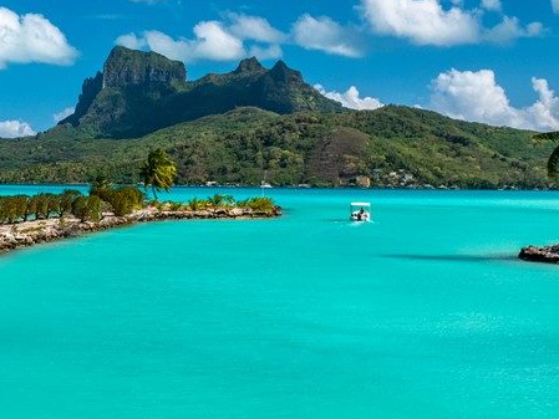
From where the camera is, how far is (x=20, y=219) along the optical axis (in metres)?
77.5

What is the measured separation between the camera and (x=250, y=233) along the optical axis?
77620mm

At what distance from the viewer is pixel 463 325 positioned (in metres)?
28.2

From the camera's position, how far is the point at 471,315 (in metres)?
30.4
